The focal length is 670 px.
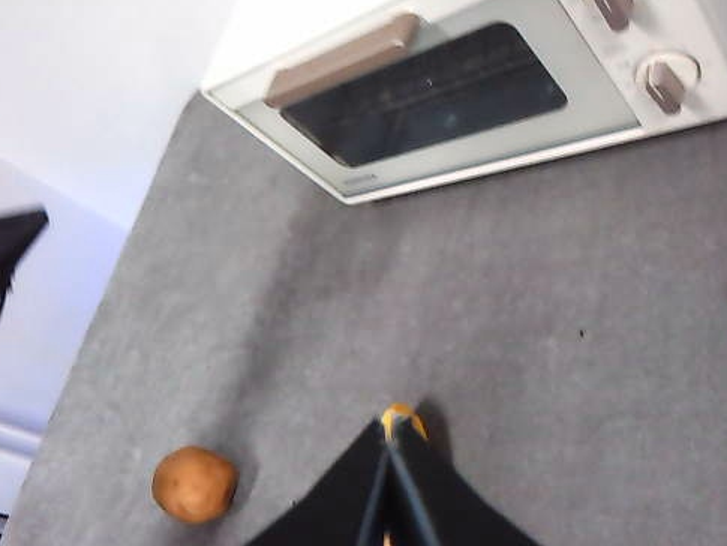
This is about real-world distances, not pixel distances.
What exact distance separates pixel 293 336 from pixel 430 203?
0.614 feet

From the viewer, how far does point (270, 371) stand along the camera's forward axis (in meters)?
0.66

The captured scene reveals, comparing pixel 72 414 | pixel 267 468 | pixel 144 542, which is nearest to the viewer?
pixel 267 468

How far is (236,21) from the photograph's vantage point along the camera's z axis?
1.856 ft

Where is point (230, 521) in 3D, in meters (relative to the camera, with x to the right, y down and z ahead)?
(-0.118, 0.221, 0.599)

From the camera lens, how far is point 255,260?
77.9cm

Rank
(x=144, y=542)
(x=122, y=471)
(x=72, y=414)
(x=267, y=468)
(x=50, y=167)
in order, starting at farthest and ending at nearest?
(x=50, y=167)
(x=72, y=414)
(x=122, y=471)
(x=144, y=542)
(x=267, y=468)

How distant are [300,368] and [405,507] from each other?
538 millimetres

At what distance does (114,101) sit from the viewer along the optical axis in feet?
4.14

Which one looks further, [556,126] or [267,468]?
[267,468]

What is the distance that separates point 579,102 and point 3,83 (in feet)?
3.89

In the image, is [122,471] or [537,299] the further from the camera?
[122,471]

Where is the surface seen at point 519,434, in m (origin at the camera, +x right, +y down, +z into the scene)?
(0.105, 0.108, 0.445)

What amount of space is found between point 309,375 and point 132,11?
2.345 feet

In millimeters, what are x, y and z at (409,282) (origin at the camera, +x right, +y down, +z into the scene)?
(41, 9, 587)

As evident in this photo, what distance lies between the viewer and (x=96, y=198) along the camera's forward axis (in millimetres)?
1601

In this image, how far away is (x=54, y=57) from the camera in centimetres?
119.9

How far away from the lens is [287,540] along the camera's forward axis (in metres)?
0.08

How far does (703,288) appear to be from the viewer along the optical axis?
16.07 inches

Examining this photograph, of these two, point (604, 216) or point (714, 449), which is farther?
point (604, 216)

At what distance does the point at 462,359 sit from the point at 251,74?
26.6 cm

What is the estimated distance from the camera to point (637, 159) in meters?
0.49

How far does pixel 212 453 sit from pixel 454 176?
12.97 inches
